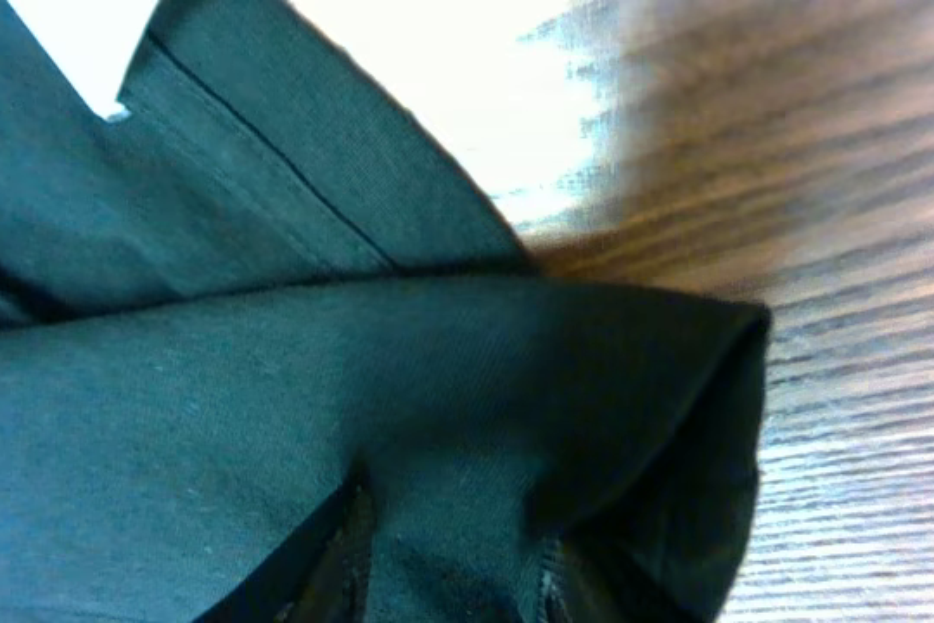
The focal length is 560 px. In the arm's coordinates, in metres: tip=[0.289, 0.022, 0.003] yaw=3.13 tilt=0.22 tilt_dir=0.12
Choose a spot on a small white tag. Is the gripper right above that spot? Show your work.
Small white tag: at (90, 32)
Where the gripper would land: (448, 509)
Gap right in the picture ≈ -0.058 m
Gap up in the picture ≈ 0.073 m
Picture right, in the arm's axes = (cos(yaw), sin(yaw)) = (cos(3.13), sin(3.13)) = (-1.000, 0.012)
Picture up, in the arm's axes = (-sin(yaw), cos(yaw)) = (-0.012, -1.000)
Move = gap right × picture right + gap up × picture up = -0.058 × (-1.000, 0.012) + 0.073 × (-0.012, -1.000) = (0.057, -0.074) m
Goal = tip + move = (0.289, 0.022) + (0.057, -0.074) = (0.346, -0.052) m
Distance to move = √(0.057² + (-0.074)²) = 0.093 m
Lined up (within 0.02 m)? 0.093 ≥ 0.02, so no
